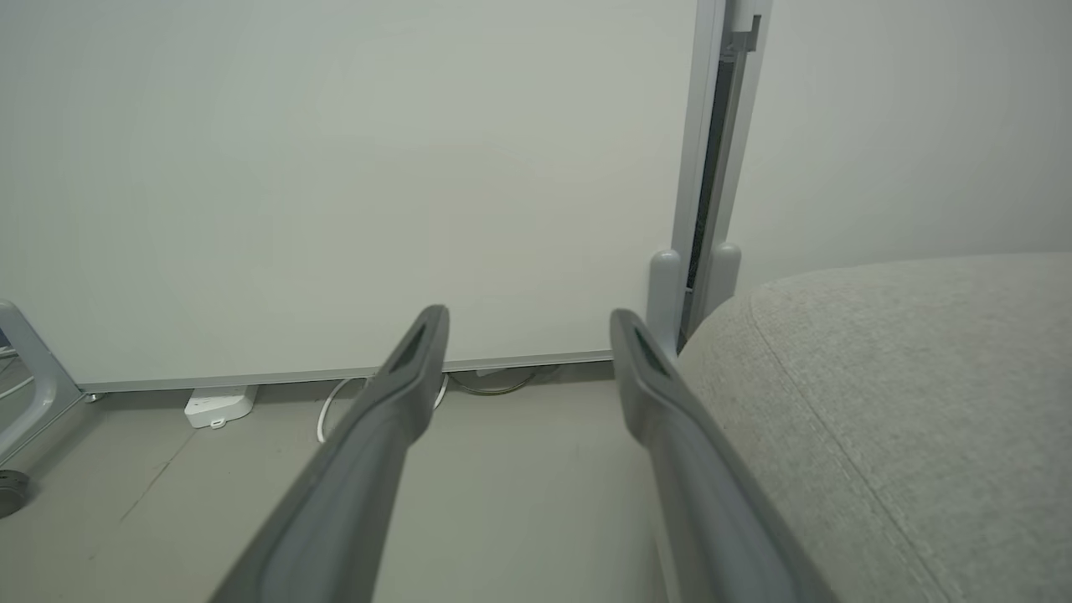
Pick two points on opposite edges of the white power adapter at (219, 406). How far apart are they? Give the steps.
Actual size ≈ 10.4 cm
Edge pixels: (184, 409), (253, 405)
Size in pixels = √((253 - 184)² + (409 - 405)²) = 69 px
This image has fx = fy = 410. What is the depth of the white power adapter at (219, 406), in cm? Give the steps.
Distance from the camera = focal length × actual size / size in pixels = 410 × 10.4 / 69 = 61.8 cm
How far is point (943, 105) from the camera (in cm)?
45.7
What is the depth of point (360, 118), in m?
0.44
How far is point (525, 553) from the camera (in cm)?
45.8
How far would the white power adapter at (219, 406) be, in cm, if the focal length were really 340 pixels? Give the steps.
Distance from the camera = focal length × actual size / size in pixels = 340 × 10.4 / 69 = 51.2 cm
